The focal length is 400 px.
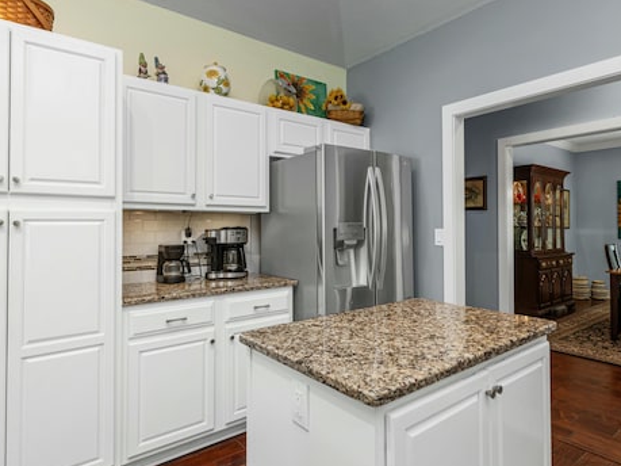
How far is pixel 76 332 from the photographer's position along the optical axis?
200 centimetres

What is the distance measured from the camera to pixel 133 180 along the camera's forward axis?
2.40 m

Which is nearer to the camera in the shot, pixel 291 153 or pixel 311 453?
pixel 311 453

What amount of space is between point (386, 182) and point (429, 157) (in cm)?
44

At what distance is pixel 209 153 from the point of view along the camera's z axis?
2649 mm

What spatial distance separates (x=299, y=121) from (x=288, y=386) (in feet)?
7.45

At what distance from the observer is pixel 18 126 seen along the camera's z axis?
1.88 metres

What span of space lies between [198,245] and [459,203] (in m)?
1.92

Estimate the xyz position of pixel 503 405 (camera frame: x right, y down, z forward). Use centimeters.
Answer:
(61, 54, 121)

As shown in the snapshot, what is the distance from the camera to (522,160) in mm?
5179

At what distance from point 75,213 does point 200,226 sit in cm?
106

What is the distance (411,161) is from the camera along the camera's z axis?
10.2 feet

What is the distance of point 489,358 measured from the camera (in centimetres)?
114

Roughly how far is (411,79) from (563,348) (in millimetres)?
3097

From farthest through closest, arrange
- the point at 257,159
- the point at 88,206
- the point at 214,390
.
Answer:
the point at 257,159 > the point at 214,390 > the point at 88,206

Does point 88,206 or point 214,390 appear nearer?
point 88,206

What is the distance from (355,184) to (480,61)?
121 cm

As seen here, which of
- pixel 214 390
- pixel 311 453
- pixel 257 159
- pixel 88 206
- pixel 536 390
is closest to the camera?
pixel 311 453

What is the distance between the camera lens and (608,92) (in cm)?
344

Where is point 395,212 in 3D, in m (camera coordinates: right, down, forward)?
(0.64, -0.16, 2.89)

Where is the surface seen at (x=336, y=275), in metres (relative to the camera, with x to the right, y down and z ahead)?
(0.18, 0.28, 2.62)

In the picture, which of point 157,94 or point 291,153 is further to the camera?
point 291,153

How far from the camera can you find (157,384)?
7.34ft
